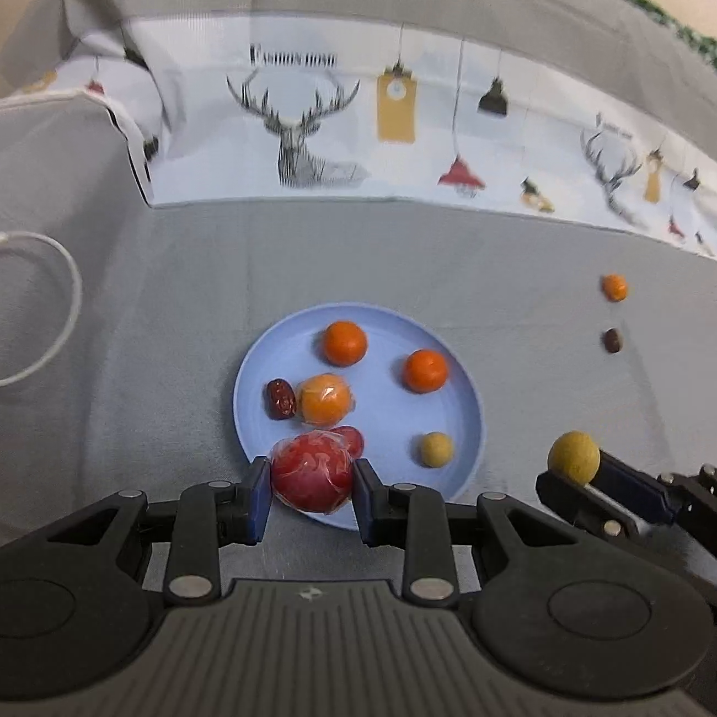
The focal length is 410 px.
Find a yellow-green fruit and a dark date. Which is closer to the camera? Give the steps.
Yellow-green fruit: pixel (575, 456), depth ≈ 15.1 cm
Dark date: pixel (281, 396), depth ≈ 31.2 cm
Depths: 15.1 < 31.2
Answer: yellow-green fruit
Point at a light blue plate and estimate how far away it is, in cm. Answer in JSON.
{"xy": [391, 417], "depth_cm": 32.9}
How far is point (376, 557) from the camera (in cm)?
26.8
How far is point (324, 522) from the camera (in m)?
0.271
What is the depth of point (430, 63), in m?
0.473
